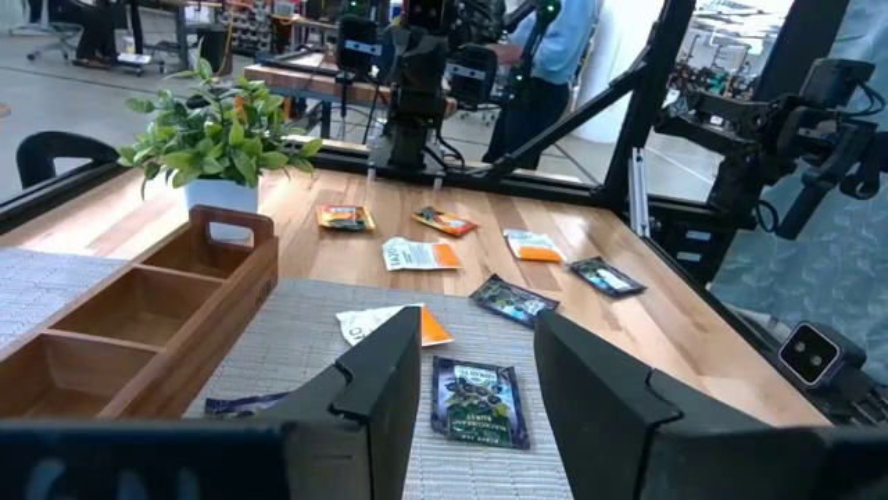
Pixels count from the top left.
- forward distance from the gripper tips along the gripper's pointing direction to the black sachet: 16.8 cm
- the black sachet up/down from approach axis (gripper frame): down by 15.1 cm
